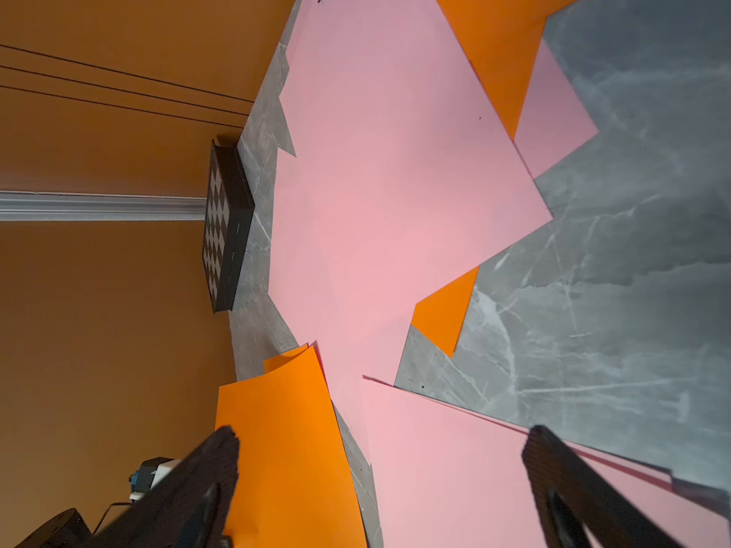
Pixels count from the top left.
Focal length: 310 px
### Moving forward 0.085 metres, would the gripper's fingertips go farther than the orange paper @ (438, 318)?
No.

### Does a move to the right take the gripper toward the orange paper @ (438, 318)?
Yes.

